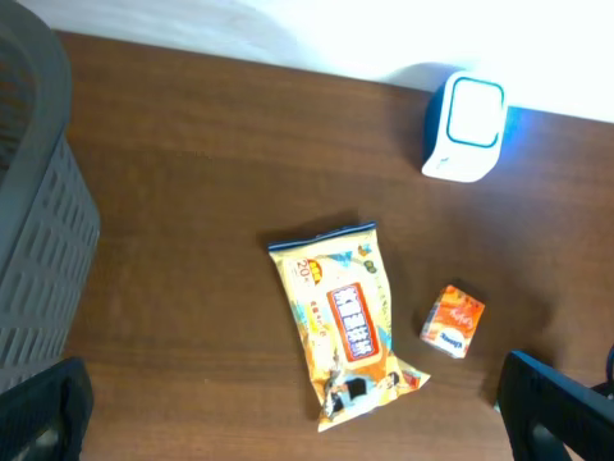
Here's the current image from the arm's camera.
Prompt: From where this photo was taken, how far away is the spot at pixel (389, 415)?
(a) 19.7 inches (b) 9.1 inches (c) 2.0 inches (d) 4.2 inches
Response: (a)

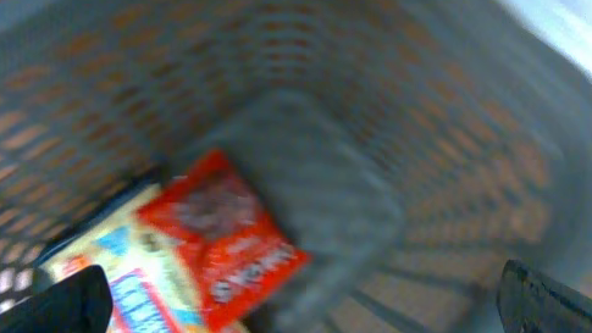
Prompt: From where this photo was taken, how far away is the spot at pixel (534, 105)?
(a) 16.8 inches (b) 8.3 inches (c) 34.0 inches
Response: (b)

